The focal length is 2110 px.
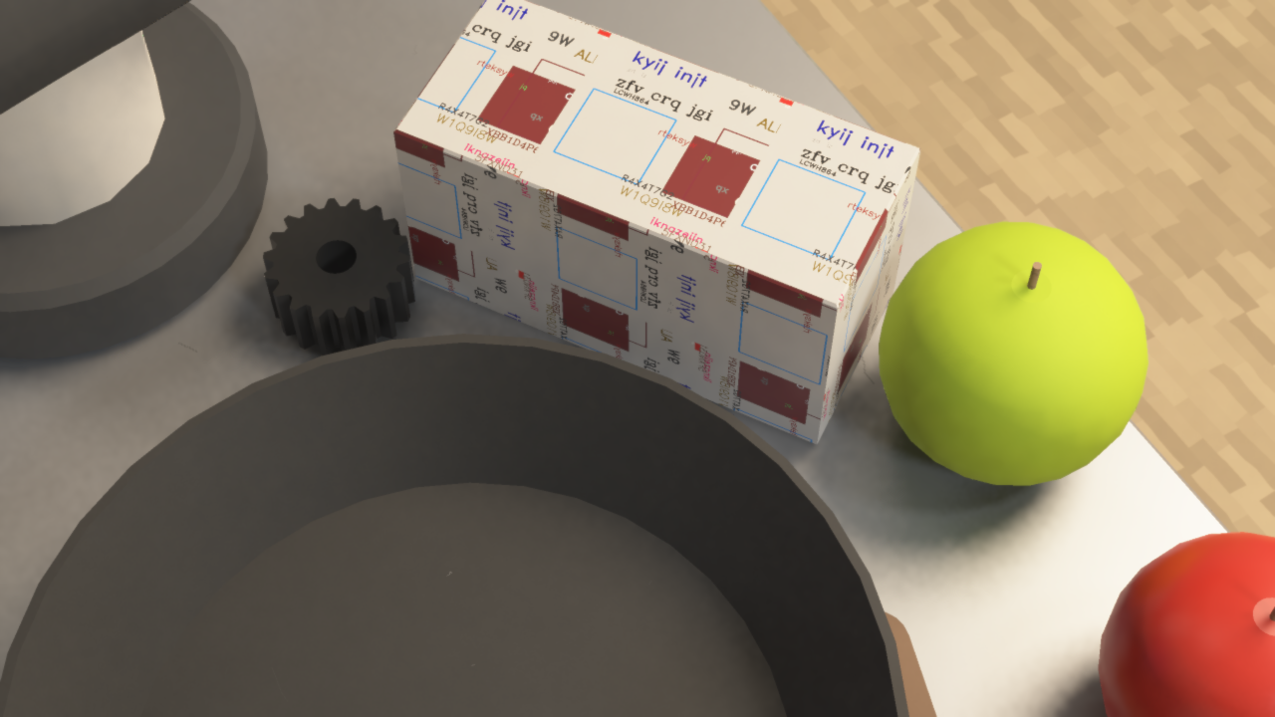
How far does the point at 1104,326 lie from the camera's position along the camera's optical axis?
59.1 cm

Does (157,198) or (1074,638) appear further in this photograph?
(157,198)

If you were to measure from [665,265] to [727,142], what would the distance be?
41 mm

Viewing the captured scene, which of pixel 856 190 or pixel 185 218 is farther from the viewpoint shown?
pixel 185 218

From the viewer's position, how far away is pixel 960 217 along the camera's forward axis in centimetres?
173.5

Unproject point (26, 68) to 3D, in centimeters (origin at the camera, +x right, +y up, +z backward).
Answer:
(-16.6, 7.9, -57.4)

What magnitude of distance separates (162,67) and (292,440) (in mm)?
146

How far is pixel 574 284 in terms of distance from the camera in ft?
2.087

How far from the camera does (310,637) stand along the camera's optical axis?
606mm

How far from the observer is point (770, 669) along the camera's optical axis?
0.601 m

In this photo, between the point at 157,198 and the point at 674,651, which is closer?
the point at 674,651

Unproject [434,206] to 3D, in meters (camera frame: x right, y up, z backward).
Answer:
(-0.061, 0.046, -0.637)

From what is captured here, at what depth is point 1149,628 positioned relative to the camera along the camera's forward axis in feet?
1.810

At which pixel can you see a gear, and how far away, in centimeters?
(340, 276), 65.3 centimeters

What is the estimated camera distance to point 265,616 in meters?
0.610

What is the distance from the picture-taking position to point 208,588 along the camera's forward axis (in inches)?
24.08

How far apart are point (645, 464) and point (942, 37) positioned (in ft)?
4.221

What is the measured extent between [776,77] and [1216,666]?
0.275 meters
